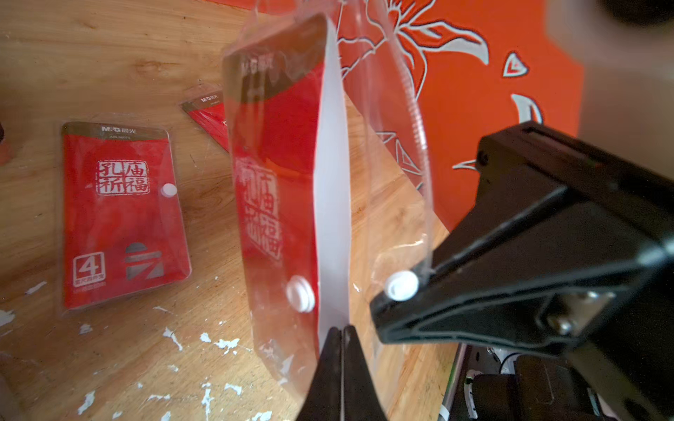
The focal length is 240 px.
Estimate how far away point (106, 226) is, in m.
0.198
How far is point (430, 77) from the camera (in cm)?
51.1
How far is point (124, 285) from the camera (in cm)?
18.7
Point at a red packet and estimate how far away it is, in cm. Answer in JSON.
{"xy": [125, 244], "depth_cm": 19.9}
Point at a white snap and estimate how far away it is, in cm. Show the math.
Position in the image: (401, 287)
Edge pixels: (384, 285), (418, 285)
Size in pixels = 418 - 384 = 34 px
Physical size ≈ 1.2 cm
Depth = focal length * physical size / size in pixels = 240 * 1.2 / 34 = 8.5 cm
